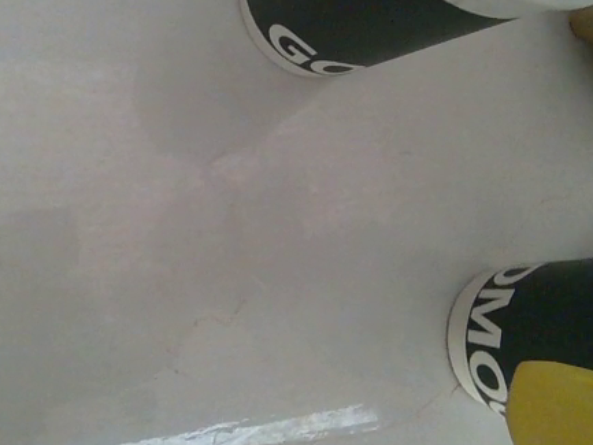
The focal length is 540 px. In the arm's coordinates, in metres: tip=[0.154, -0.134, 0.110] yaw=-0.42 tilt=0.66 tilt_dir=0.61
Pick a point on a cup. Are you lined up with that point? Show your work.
Cup: pixel (592, 314)
Going straight down, the gripper lands at: (132, 322)
Error right in the image ≈ 0.129 m
Error up in the image ≈ 0.002 m
Image right, in the arm's axes = (cos(yaw), sin(yaw)) = (cos(-0.42), sin(-0.42)) = (0.913, -0.408)
Image up, in the arm's axes = (-sin(yaw), cos(yaw)) = (0.408, 0.913)
Move = error right × image right + error up × image up = 0.129 × (0.913, -0.408) + 0.002 × (0.408, 0.913) = (0.119, -0.051) m
Goal = tip + move = (0.154, -0.134) + (0.119, -0.051) = (0.273, -0.185) m
Distance to move = √(0.119² + (-0.051)²) = 0.129 m
Lined up (within 0.02 m)? 0.129 ≥ 0.02, so no
